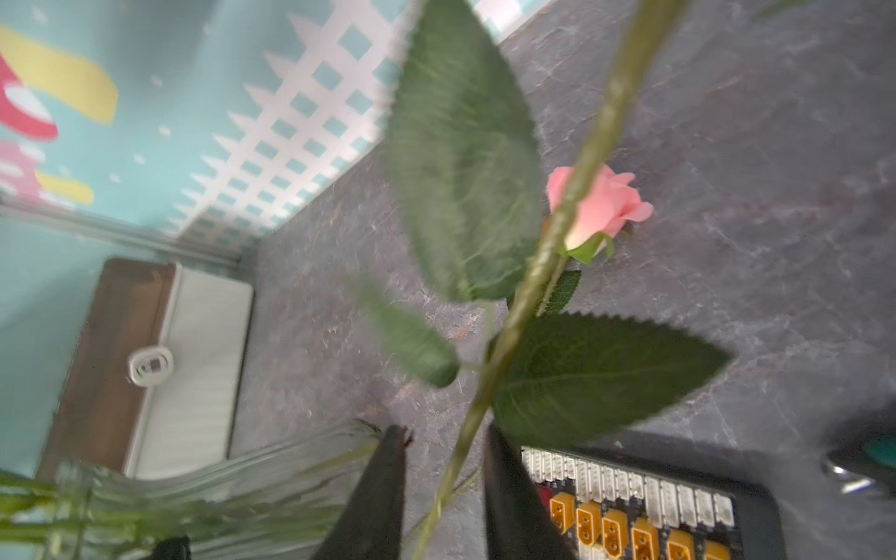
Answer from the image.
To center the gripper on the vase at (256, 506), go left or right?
left
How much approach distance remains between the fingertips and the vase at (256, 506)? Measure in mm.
73
